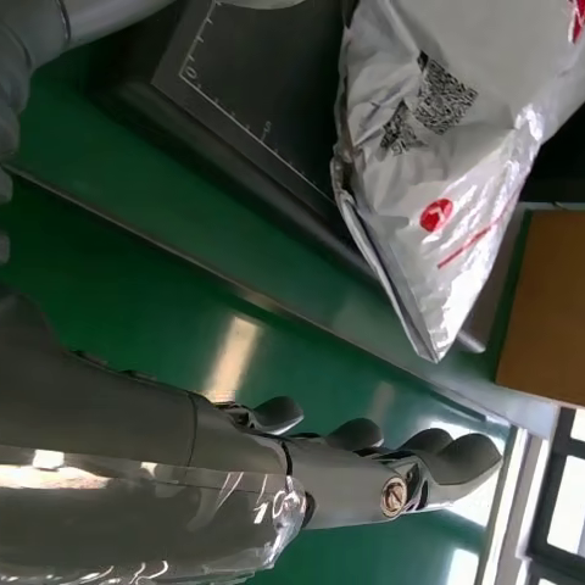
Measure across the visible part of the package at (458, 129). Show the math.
Physical size ≈ 12.0 cm
Opposite edges: (341, 57), (527, 172)
Size in pixels = √((527 − 341)² + (172 − 57)²) = 219 px
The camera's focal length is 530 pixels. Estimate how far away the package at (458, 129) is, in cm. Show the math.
Depth = focal length × physical size ÷ size in pixels = 530 × 12.0 ÷ 219 = 29.0 cm
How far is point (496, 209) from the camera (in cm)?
30.4
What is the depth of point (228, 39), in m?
0.233
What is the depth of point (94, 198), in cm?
23.0
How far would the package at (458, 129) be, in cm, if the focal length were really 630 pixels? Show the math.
Depth = focal length × physical size ÷ size in pixels = 630 × 12.0 ÷ 219 = 34.5 cm
